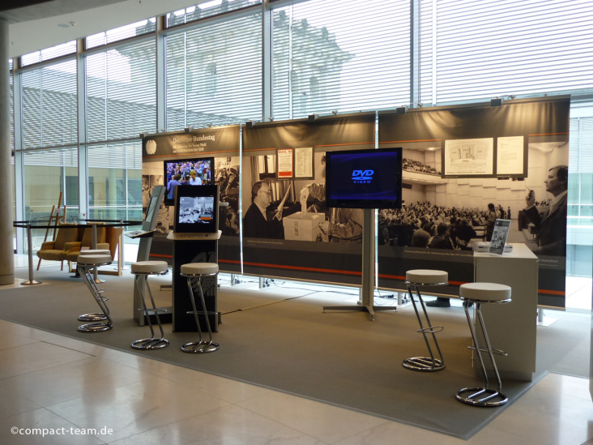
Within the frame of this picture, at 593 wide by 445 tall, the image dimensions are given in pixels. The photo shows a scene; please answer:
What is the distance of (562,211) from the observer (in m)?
5.74

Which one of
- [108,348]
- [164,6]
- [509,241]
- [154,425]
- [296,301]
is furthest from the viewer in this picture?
[164,6]

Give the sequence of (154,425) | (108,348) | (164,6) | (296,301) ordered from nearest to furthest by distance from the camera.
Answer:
(154,425)
(108,348)
(296,301)
(164,6)

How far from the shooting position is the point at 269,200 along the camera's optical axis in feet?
26.0

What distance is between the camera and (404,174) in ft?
22.3

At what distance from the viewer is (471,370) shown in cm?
440

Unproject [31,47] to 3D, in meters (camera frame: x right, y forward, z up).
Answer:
(-5.58, 11.62, 3.69)

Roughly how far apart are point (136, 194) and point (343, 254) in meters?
5.27

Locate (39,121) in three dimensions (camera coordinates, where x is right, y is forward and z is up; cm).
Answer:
(-608, 1302, 240)

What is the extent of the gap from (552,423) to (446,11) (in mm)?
5348

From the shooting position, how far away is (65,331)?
5.75 metres

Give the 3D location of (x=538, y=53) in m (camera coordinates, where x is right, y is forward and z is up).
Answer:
(2.82, 6.43, 1.97)

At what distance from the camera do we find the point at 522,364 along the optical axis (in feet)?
13.6

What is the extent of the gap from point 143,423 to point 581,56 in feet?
19.2

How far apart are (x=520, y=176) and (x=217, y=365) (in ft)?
12.5

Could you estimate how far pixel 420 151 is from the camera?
664cm

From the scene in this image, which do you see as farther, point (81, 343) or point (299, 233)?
point (299, 233)

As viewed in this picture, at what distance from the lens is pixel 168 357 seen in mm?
4824

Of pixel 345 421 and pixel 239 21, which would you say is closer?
pixel 345 421

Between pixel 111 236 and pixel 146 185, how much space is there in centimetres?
112

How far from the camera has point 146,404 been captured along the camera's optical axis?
3.71 metres

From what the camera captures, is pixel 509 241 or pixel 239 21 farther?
pixel 239 21

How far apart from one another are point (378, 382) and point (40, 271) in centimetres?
851
